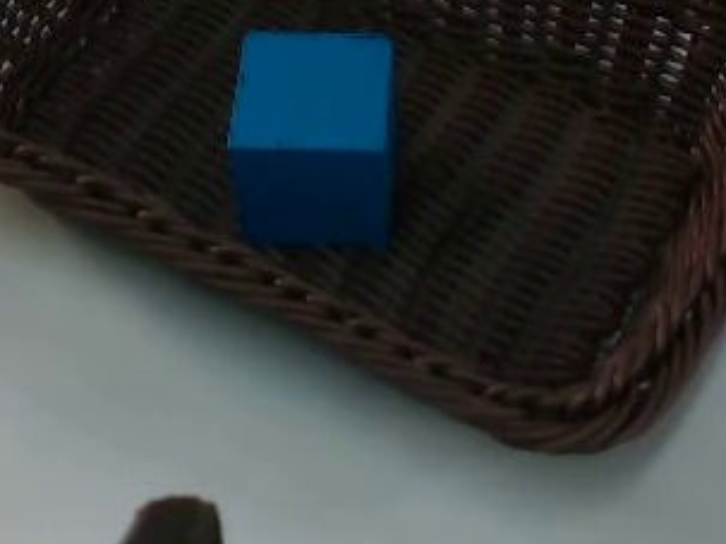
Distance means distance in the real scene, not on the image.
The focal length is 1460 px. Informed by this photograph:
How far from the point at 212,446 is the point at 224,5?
0.613 feet

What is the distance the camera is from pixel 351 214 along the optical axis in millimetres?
469

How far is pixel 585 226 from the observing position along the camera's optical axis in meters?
0.489

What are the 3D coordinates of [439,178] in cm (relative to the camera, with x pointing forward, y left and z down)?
(50.3, -2.6, -3.2)

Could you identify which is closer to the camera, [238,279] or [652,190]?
[238,279]

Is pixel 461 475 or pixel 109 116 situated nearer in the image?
pixel 461 475

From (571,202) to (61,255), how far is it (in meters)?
0.175

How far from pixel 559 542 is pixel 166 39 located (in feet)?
0.782

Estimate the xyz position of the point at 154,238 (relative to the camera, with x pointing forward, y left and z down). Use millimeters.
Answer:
(429, 62, -10)

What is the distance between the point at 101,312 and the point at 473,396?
0.482 feet

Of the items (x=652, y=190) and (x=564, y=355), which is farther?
(x=652, y=190)

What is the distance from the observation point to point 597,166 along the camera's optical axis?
50.4 centimetres

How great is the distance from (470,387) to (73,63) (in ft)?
0.731

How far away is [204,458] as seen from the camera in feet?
1.471

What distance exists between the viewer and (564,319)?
46.4 cm

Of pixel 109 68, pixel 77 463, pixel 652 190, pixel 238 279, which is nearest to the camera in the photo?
pixel 238 279

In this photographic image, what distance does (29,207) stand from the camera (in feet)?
1.678

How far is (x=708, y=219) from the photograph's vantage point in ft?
1.463

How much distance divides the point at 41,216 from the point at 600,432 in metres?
0.220

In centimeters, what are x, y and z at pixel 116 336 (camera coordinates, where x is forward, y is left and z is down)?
(47.6, 8.1, 2.1)

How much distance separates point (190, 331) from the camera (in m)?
0.477

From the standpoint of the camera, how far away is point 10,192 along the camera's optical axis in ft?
1.691

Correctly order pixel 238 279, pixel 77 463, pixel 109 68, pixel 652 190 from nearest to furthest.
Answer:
pixel 238 279, pixel 77 463, pixel 652 190, pixel 109 68
